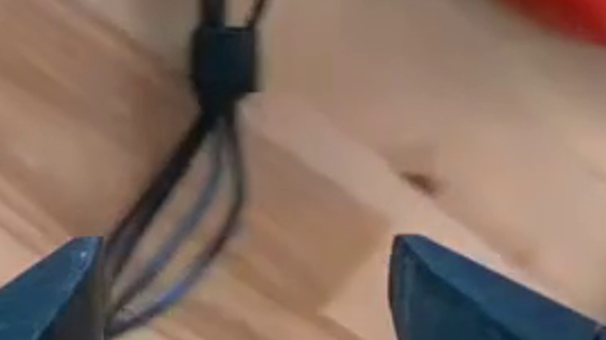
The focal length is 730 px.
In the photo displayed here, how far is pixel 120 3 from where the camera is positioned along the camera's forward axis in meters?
0.18

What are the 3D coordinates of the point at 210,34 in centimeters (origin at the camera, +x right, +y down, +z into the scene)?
(-2.4, -3.4, 18.2)

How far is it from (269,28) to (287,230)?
0.06 meters

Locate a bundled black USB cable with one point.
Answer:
(203,70)

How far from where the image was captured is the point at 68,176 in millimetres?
194

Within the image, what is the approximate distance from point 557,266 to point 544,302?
0.16 m

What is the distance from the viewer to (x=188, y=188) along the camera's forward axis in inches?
8.02

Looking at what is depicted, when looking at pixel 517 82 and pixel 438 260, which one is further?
pixel 517 82

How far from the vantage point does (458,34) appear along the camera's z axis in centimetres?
21.1

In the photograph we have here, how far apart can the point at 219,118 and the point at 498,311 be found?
0.406 ft

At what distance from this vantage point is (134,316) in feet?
0.69

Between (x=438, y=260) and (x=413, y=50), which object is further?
(x=413, y=50)

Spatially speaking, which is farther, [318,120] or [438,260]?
[318,120]

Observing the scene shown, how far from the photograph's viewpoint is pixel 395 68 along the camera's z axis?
0.687 ft

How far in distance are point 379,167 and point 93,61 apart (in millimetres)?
87

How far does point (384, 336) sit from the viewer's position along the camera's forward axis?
233 mm

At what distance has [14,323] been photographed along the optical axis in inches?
2.84

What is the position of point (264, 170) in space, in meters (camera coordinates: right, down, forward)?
(-0.011, 0.000, 0.208)
